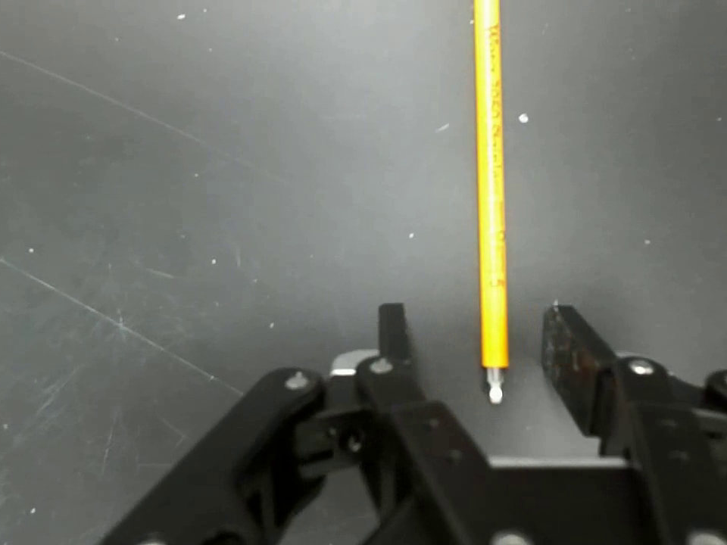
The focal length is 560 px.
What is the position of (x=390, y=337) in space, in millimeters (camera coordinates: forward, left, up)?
(142, -7, -17)

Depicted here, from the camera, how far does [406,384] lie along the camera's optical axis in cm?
11.8

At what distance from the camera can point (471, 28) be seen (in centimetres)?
18.1

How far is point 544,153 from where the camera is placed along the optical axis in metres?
0.176

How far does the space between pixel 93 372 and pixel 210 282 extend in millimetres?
51

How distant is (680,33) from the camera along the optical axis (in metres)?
0.172

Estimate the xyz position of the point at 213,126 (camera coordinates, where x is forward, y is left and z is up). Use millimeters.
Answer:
(190, 51, 49)

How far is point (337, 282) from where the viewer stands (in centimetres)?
18.3

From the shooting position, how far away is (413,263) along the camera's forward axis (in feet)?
0.590

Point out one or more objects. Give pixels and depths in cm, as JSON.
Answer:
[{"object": "stick", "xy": [490, 190], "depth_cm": 17.5}]

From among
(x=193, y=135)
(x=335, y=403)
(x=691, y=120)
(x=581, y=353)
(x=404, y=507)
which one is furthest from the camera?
(x=193, y=135)

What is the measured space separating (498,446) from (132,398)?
12.2 centimetres

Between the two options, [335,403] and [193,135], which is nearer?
[335,403]

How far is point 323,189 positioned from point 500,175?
57 millimetres

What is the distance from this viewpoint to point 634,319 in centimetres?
17.0

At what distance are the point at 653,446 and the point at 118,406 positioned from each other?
0.165 meters

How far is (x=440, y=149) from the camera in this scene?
0.592 ft

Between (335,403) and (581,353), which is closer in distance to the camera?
(335,403)
